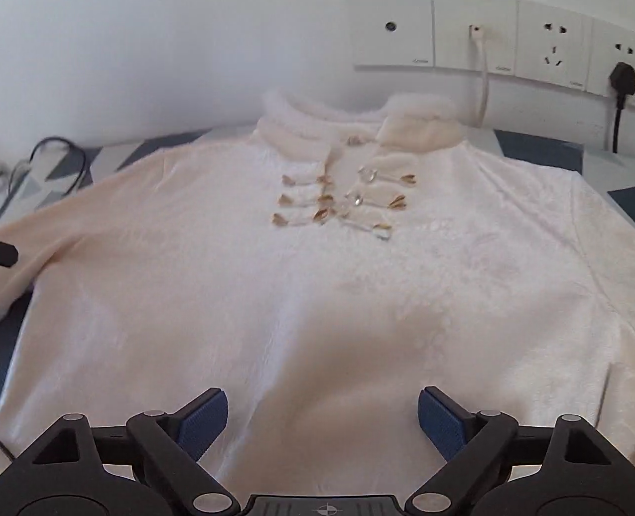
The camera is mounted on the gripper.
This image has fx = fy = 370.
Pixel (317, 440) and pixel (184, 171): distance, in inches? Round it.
Approx. 12 inches.
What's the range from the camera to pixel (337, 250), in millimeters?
Approx. 252 millimeters.
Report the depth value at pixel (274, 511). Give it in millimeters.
Approx. 51 millimeters.
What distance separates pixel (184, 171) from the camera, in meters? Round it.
Approx. 0.36 meters.
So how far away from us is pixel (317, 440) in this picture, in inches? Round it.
Approx. 6 inches.
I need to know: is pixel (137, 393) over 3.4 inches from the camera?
Yes.
